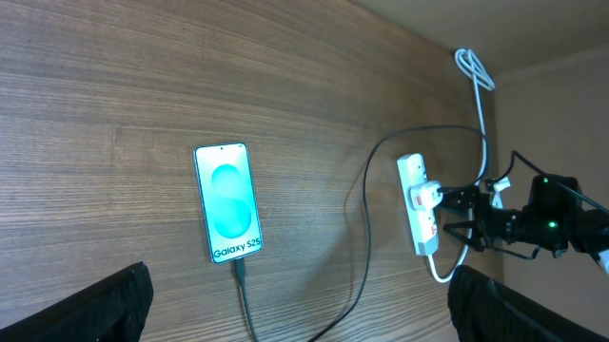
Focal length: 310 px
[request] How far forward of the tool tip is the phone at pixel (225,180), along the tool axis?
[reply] Looking down the gripper's axis, the fingertips are behind the phone at pixel (225,180) by 270 millimetres.
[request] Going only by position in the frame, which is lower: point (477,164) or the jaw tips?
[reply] The jaw tips are lower in the frame.
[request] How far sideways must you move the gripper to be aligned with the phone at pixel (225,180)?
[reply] The lateral shift required before the jaws line up with the phone at pixel (225,180) is 100 millimetres left.
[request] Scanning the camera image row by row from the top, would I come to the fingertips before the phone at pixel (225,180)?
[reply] No.
